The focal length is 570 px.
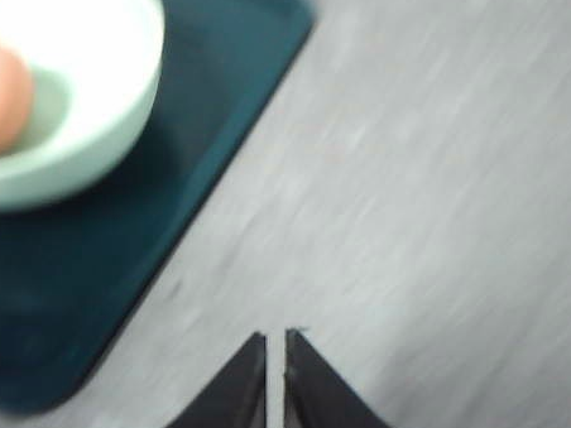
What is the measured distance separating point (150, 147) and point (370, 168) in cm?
11.1

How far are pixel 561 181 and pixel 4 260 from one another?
0.269 m

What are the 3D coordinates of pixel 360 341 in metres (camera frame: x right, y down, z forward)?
(0.032, 0.054, 0.243)

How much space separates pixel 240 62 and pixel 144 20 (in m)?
0.079

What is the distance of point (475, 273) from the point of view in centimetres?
26.3

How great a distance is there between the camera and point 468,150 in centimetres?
30.1

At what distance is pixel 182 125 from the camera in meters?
0.294

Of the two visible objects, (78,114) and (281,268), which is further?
(78,114)

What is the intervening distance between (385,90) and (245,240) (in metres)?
0.124

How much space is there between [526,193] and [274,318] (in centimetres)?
14.3

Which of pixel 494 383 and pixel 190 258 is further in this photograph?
pixel 190 258

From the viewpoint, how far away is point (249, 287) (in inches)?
9.93

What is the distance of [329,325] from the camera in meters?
0.246

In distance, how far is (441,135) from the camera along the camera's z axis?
0.305 m

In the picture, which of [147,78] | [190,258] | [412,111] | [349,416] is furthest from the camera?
[412,111]

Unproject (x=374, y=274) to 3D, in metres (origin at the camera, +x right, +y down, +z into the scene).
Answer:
(0.040, 0.027, 0.259)

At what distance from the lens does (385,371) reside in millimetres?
236

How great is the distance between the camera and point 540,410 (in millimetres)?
232

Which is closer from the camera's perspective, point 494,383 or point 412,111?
point 494,383

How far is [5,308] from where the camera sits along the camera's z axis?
23.6 cm

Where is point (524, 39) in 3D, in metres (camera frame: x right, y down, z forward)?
(0.144, -0.105, 0.349)

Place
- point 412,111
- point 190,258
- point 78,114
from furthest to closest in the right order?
1. point 412,111
2. point 78,114
3. point 190,258

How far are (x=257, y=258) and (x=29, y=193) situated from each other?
9.9cm
